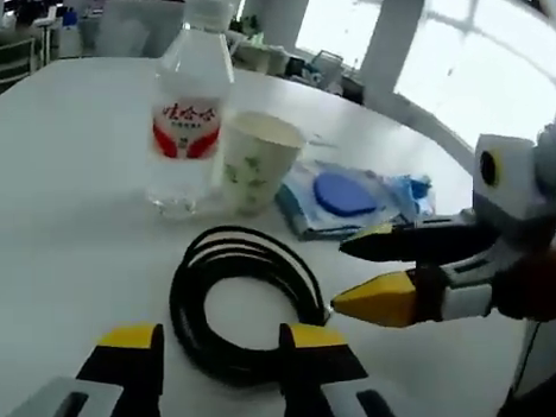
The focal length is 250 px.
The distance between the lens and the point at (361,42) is 2503 mm.
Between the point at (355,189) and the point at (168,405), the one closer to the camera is the point at (168,405).
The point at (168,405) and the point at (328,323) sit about 133 mm from each other.
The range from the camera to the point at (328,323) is 186 mm.
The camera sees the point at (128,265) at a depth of 164 mm.
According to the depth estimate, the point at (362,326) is 193 mm from the camera.
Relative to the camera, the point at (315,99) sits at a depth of 659 mm.
